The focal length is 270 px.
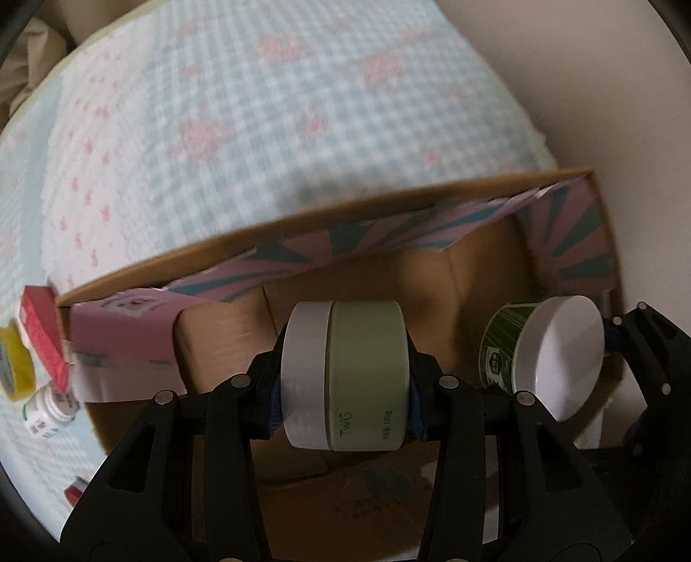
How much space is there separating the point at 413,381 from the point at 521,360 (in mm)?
73

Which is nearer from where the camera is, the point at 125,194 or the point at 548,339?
the point at 548,339

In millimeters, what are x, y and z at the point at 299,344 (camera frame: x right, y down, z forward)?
(-15, 26, 87)

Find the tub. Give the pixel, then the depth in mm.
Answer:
(549, 355), 101 mm

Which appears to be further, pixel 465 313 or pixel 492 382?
pixel 465 313

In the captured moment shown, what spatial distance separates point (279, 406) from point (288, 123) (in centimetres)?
21.1

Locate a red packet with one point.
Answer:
[43,337]

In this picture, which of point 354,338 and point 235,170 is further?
point 235,170

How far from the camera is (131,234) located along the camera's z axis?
0.566 feet

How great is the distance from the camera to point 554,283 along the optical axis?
6.94 inches

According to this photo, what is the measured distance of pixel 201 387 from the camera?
0.532ft

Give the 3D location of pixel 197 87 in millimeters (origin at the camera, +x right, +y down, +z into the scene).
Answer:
(-150, -183, 193)

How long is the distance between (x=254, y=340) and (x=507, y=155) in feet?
0.97

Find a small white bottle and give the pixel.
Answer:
(43, 411)

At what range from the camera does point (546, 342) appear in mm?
101

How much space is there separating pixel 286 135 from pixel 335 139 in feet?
0.14

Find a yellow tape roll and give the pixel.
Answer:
(13, 368)

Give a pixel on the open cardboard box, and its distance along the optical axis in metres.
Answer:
[304,219], 0.095 metres

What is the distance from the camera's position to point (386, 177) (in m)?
0.21

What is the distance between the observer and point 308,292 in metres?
0.18

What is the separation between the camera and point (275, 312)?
179mm

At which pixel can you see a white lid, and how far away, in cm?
(306, 376), 8.1 cm

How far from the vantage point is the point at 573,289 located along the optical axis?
0.509ft
